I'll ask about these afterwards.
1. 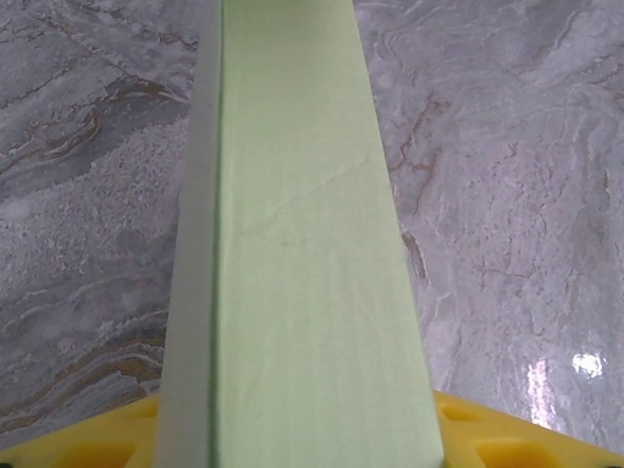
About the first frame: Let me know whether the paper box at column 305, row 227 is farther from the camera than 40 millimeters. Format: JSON {"estimate": true}
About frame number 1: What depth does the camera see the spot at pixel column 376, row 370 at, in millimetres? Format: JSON {"estimate_mm": 67}
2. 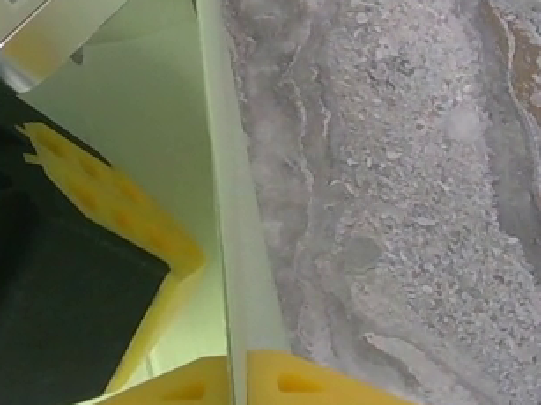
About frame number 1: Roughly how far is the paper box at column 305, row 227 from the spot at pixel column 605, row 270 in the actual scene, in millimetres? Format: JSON {"estimate_mm": 188}
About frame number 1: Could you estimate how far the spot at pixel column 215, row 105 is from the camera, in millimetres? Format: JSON {"estimate_mm": 91}
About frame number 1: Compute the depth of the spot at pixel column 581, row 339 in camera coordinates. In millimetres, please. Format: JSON {"estimate_mm": 192}
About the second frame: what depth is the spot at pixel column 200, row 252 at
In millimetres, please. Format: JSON {"estimate_mm": 175}
